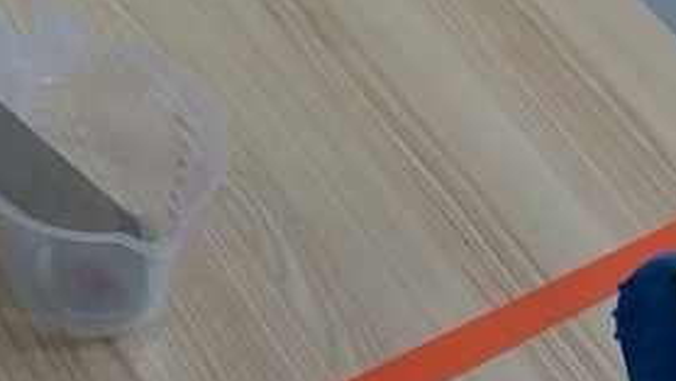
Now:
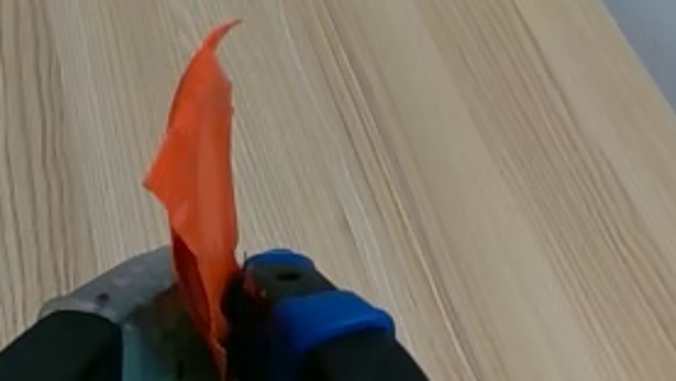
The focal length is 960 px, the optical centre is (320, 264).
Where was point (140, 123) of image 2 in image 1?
out of view
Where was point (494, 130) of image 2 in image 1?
out of view
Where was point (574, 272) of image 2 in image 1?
out of view
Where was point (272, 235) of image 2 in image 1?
out of view
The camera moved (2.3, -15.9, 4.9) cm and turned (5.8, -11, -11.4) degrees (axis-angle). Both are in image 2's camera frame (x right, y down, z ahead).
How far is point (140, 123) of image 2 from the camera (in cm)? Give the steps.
In image 1: out of view, so can't triangulate
Depth ~ 55.1 cm
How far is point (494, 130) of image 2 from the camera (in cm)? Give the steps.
In image 1: out of view, so can't triangulate
Depth ~ 60.2 cm
